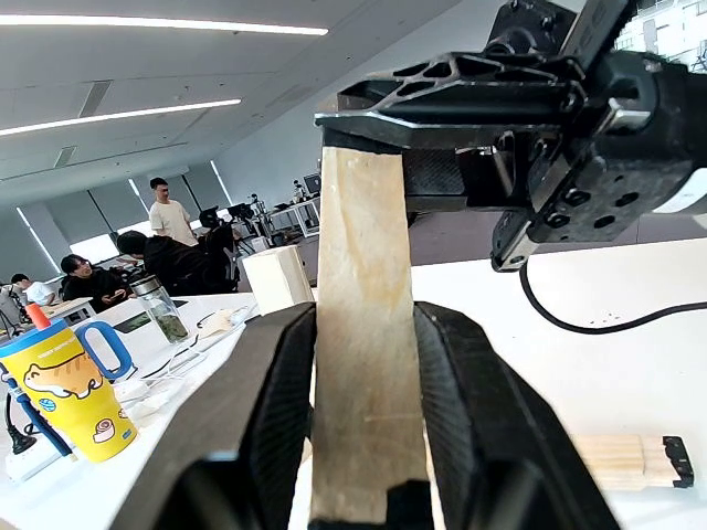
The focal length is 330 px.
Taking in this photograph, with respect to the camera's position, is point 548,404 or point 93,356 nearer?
point 548,404

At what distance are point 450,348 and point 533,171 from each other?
0.322 feet

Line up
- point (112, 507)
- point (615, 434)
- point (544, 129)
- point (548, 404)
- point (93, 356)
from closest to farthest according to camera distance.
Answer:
point (548, 404)
point (544, 129)
point (615, 434)
point (112, 507)
point (93, 356)

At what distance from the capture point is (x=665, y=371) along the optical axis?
0.986 feet

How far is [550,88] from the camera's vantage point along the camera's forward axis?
108mm

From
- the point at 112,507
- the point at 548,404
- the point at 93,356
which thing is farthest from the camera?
the point at 93,356

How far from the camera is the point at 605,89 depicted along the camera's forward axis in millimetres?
109

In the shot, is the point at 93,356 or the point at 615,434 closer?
the point at 615,434

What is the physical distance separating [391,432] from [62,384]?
0.554 m

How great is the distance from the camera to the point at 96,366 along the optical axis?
51.3 cm

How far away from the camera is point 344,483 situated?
85mm

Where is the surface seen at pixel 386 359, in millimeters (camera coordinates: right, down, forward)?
(7, 19, 92)

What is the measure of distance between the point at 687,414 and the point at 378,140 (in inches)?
12.77

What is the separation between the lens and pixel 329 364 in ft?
0.302

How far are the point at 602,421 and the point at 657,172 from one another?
247mm

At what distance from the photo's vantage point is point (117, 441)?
0.496 metres

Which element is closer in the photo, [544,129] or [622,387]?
[544,129]

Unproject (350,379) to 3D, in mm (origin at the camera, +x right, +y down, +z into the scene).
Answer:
(-3, 25, 91)

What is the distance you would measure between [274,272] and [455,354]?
0.458 ft

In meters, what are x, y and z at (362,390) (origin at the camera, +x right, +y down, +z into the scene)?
(0.001, 0.027, 0.090)

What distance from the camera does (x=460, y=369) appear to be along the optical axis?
0.207 feet

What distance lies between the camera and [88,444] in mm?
477

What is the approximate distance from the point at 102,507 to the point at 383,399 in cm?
49.1
